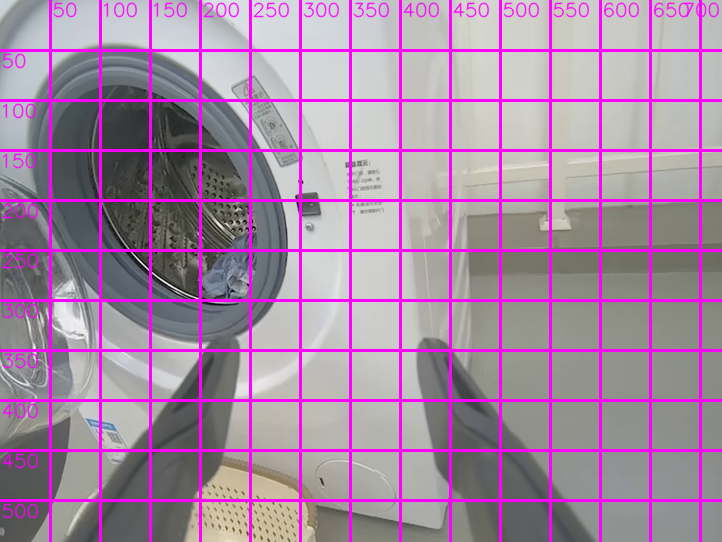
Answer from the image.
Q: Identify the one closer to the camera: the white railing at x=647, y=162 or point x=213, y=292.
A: point x=213, y=292
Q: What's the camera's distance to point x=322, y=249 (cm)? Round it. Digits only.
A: 46
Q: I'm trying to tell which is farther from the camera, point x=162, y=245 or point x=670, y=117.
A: point x=670, y=117
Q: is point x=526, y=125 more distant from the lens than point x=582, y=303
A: Yes.
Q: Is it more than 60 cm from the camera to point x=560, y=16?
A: Yes.
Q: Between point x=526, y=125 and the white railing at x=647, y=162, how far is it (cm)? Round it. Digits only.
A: 30
